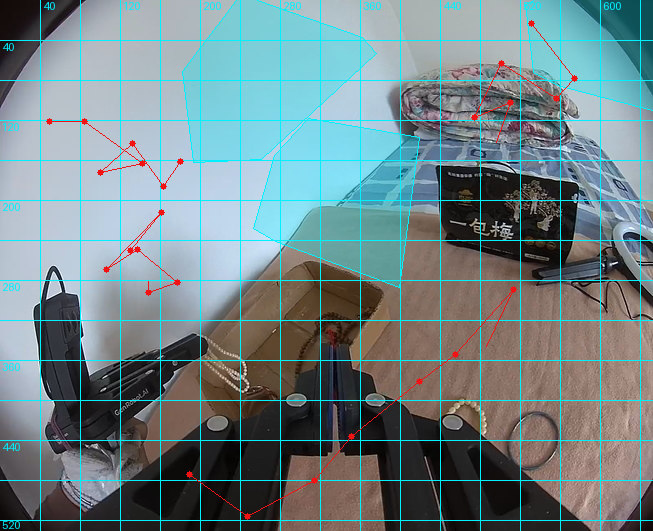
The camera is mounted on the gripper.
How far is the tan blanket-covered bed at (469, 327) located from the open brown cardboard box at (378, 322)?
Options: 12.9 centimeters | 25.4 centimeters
12.9 centimeters
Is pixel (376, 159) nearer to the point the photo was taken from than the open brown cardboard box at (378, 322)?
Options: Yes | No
No
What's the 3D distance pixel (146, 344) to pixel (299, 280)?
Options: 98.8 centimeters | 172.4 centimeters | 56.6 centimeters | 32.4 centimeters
32.4 centimeters
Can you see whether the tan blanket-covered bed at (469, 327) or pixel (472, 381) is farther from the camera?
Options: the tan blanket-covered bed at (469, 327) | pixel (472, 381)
the tan blanket-covered bed at (469, 327)
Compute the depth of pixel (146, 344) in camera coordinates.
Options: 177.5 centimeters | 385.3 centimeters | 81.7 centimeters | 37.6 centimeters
37.6 centimeters
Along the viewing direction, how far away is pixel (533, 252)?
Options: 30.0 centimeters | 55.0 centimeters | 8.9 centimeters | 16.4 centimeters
30.0 centimeters
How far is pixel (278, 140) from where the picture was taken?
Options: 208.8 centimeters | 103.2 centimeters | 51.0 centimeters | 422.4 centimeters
51.0 centimeters
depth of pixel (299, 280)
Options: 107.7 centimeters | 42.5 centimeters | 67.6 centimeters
42.5 centimeters
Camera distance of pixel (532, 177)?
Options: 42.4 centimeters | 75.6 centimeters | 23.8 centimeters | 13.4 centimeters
23.8 centimeters
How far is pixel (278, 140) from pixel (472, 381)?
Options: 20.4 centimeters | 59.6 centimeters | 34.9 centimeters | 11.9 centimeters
59.6 centimeters
